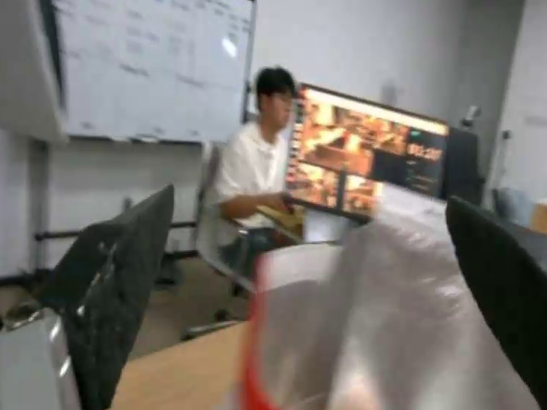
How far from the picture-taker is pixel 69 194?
258.0 cm

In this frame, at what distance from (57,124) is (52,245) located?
1442 mm

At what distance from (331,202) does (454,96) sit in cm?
535.7

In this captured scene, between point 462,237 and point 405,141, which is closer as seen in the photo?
point 462,237

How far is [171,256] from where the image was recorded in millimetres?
3160

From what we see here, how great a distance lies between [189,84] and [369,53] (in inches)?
96.95

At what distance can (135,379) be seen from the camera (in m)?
0.623

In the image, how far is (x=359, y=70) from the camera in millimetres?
4350

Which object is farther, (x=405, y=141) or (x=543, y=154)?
(x=543, y=154)

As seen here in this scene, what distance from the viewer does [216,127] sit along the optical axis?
3.183 m

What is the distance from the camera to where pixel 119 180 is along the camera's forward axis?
280.5cm

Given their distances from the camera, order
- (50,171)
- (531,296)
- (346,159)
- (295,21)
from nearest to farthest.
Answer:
1. (531,296)
2. (346,159)
3. (50,171)
4. (295,21)

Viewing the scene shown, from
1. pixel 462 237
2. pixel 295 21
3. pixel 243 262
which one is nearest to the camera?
pixel 462 237

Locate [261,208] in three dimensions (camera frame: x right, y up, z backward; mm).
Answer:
(-55, -12, -1788)

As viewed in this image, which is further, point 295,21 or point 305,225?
point 295,21

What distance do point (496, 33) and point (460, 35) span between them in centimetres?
54.4

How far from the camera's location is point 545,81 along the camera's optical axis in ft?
15.030

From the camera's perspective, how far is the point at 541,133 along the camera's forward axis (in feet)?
15.086

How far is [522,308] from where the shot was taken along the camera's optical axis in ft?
0.296

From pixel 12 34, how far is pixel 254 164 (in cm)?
116.7

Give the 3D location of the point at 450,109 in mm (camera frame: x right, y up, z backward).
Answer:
(2974, 1211, -5983)

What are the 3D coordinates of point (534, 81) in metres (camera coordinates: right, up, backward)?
(3.456, 1.230, -4.661)

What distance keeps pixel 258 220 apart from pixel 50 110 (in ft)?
3.242
